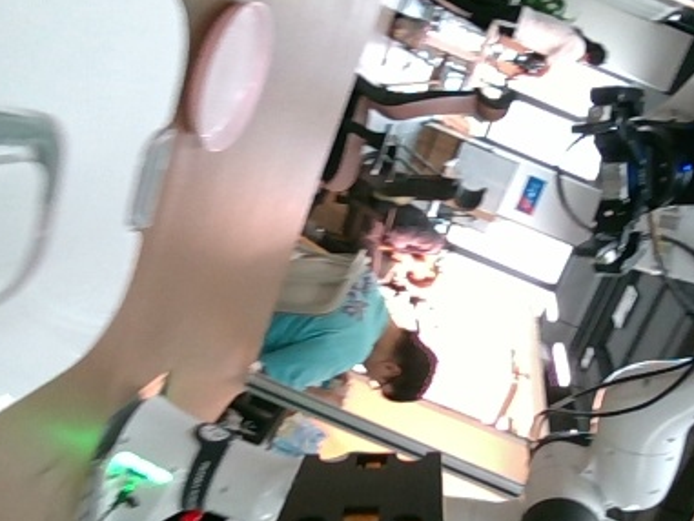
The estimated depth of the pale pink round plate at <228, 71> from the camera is 838 millimetres.
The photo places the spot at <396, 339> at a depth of 2103 millimetres.
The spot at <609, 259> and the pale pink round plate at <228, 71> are 494 millimetres apart.
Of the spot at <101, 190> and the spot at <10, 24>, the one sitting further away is the spot at <101, 190>.
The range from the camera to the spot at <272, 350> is 1995 millimetres.
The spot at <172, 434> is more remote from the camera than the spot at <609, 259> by 418 millimetres.
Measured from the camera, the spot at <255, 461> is 971 millimetres away.
